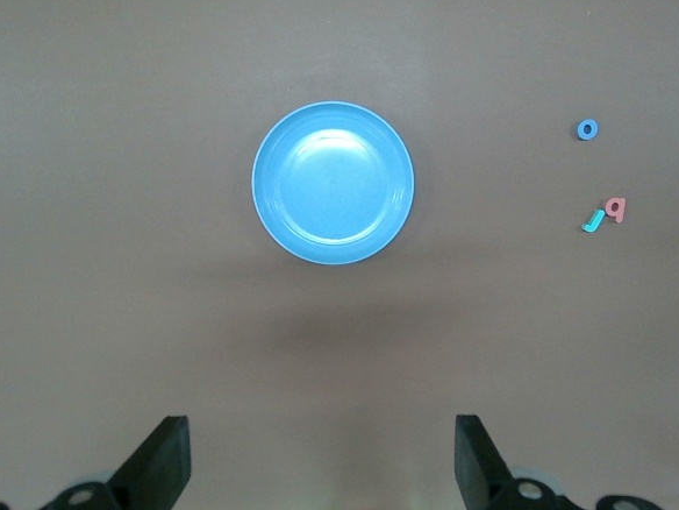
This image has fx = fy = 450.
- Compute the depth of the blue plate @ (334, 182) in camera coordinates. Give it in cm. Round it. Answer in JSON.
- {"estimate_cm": 57}
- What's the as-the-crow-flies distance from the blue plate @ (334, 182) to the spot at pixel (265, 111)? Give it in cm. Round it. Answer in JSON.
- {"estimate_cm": 12}
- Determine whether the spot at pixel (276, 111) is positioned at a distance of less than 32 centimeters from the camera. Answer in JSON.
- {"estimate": false}
